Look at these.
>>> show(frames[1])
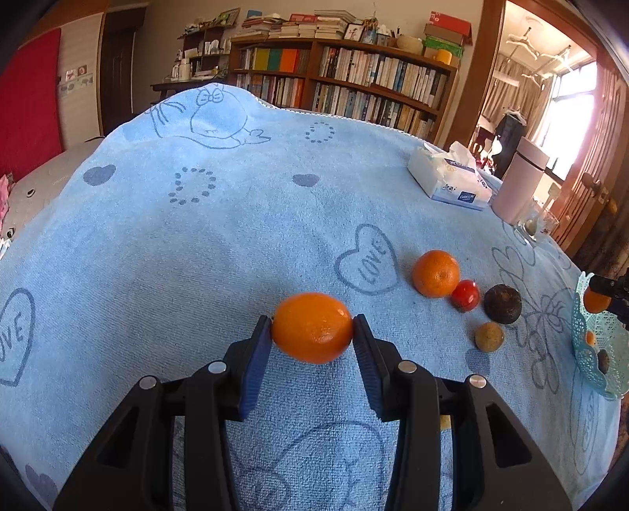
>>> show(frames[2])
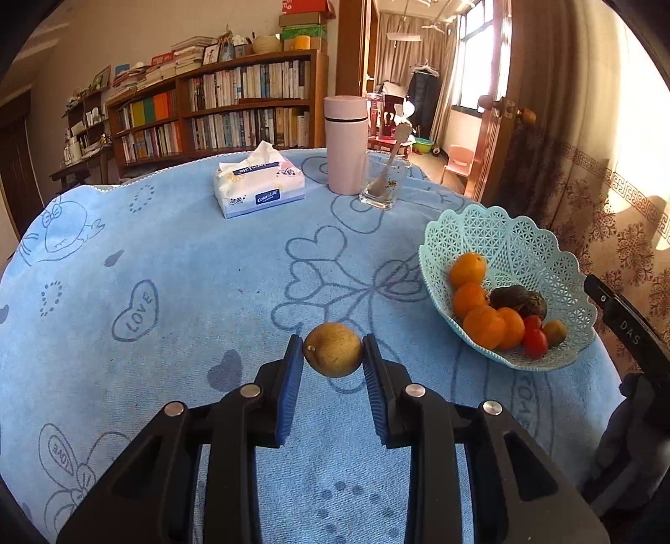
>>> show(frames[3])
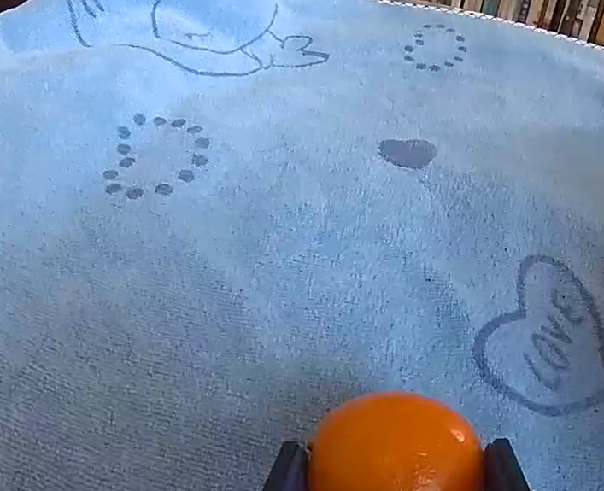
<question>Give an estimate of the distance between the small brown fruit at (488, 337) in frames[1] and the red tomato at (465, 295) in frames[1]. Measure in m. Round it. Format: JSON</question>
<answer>{"result_m": 0.04}</answer>
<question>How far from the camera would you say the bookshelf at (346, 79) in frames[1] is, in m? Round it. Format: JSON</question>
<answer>{"result_m": 1.11}</answer>
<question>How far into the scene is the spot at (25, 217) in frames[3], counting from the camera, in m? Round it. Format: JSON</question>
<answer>{"result_m": 0.19}</answer>
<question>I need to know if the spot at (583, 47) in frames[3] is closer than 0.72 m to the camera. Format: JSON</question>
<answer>{"result": true}</answer>
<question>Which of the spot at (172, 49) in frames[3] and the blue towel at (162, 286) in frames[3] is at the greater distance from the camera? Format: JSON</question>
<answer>{"result": "spot at (172, 49) in frames[3]"}</answer>
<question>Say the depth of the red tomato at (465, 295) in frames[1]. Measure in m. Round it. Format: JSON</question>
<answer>{"result_m": 0.17}</answer>
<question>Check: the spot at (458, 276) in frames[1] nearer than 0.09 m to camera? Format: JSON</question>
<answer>{"result": false}</answer>
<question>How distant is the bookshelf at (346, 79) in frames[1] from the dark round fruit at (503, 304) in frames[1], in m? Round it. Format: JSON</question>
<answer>{"result_m": 1.43}</answer>
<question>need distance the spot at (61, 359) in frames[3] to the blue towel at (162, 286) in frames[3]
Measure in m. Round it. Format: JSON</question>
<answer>{"result_m": 0.04}</answer>
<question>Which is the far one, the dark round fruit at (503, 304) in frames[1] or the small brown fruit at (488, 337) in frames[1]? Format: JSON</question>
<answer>{"result": "dark round fruit"}</answer>
